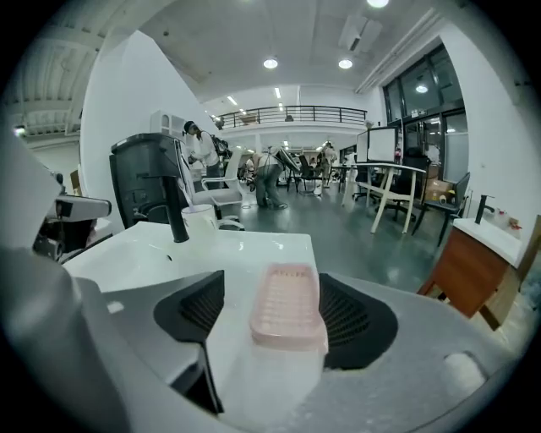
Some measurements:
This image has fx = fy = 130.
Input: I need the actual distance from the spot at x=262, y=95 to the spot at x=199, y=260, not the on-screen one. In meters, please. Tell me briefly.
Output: Approximately 7.17 m.
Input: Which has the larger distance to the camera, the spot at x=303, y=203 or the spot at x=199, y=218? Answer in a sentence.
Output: The spot at x=303, y=203 is more distant.
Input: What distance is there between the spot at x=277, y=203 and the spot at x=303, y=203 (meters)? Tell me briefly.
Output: Straight line: 0.54 m.
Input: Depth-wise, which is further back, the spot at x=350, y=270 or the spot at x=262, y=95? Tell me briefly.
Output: The spot at x=262, y=95.
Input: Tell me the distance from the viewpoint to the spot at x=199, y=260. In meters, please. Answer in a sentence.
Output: It's roughly 0.25 m from the lens.
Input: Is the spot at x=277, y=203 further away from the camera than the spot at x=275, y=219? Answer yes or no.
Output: yes
